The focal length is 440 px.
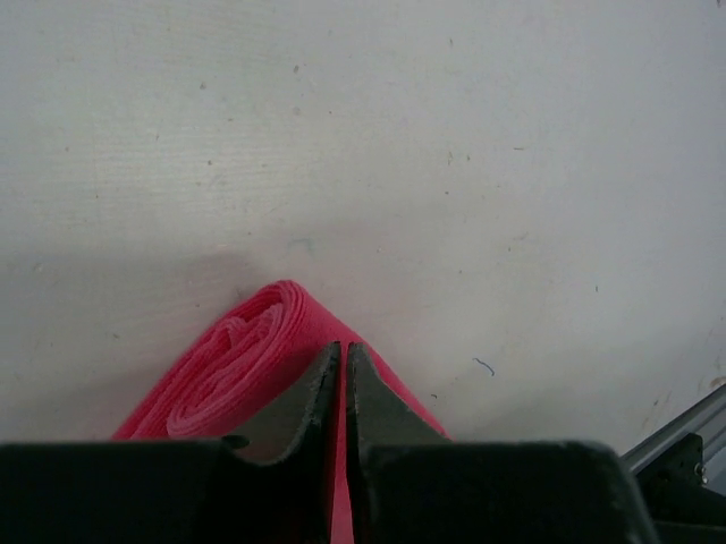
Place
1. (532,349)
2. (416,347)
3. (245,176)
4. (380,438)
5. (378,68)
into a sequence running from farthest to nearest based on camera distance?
(532,349), (416,347), (378,68), (245,176), (380,438)

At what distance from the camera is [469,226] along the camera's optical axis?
0.885 ft

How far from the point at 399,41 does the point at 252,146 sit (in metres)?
0.102

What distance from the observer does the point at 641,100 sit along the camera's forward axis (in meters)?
0.371

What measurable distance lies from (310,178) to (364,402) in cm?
14.1

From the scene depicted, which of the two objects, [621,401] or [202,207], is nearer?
[202,207]

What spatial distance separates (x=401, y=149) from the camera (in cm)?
23.7

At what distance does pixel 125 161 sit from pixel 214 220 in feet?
0.130

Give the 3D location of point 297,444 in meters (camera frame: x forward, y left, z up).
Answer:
(0.069, 0.011, -0.026)

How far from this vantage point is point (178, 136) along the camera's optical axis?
17.7 centimetres

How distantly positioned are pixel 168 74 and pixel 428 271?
0.524 ft

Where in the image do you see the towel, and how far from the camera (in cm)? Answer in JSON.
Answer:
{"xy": [239, 363], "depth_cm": 16.8}

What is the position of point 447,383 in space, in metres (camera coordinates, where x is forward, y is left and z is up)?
(0.270, -0.047, -0.066)

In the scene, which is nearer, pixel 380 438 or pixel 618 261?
pixel 380 438

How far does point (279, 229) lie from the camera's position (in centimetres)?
20.4

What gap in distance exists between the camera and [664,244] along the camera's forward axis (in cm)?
41.3

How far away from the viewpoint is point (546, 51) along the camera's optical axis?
0.297m

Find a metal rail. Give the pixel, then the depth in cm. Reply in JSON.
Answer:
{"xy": [681, 435], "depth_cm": 46.1}

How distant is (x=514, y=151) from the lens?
28.8 cm
